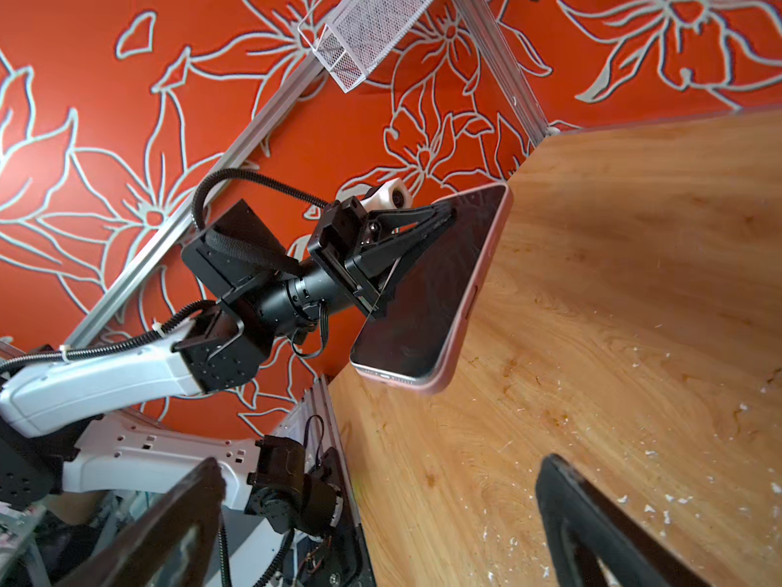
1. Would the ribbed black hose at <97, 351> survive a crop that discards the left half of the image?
No
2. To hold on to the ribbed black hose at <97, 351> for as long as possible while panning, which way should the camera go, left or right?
Left
